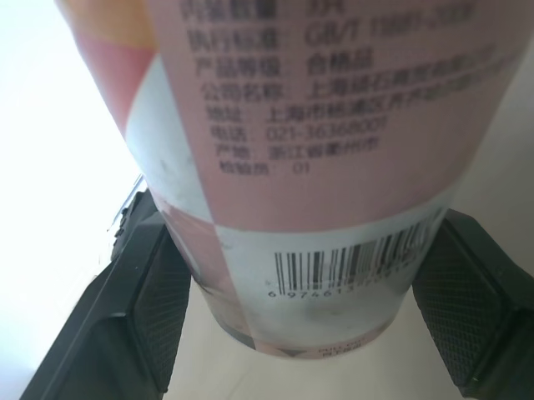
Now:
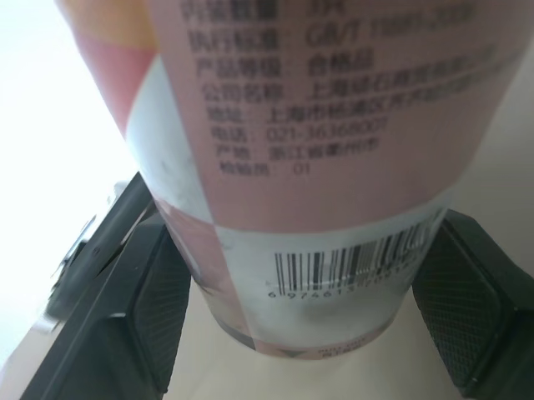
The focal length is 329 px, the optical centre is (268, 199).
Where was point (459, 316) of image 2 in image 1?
on the gripper
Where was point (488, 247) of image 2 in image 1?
on the gripper
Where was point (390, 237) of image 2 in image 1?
on the gripper
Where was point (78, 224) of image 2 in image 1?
[128, 182]
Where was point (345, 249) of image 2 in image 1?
moved
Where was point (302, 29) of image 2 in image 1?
moved
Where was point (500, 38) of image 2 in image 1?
on the gripper
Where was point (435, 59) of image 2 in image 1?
on the gripper
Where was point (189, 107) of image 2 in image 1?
moved
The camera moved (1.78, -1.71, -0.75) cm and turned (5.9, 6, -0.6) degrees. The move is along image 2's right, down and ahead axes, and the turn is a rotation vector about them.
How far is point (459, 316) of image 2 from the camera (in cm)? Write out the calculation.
Same point in image 1: it moves with the camera, so can't triangulate
Depth by eye ~ 6.4 cm
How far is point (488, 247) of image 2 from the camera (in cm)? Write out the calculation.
Same point in image 1: it moves with the camera, so can't triangulate
Depth by eye ~ 6.3 cm
